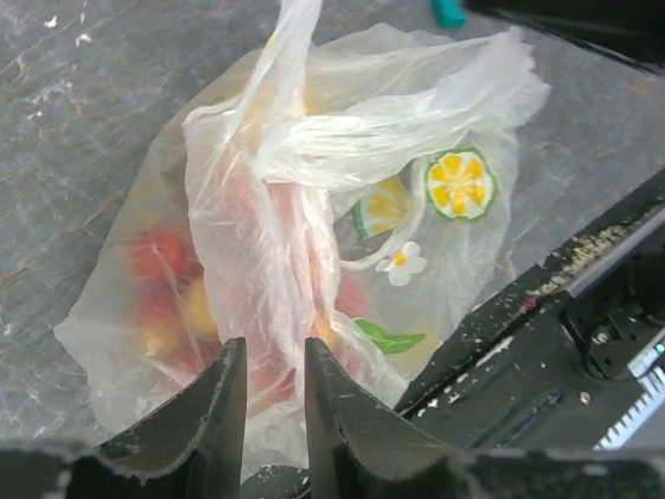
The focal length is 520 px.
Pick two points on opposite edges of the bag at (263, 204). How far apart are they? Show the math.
True size ≈ 24.1 cm
Endpoints: (152, 147), (468, 311)
Size in pixels = √((468 - 152)² + (311 - 147)²) = 356 px
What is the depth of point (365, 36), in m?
0.327
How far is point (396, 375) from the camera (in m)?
0.297
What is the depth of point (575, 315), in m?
0.437
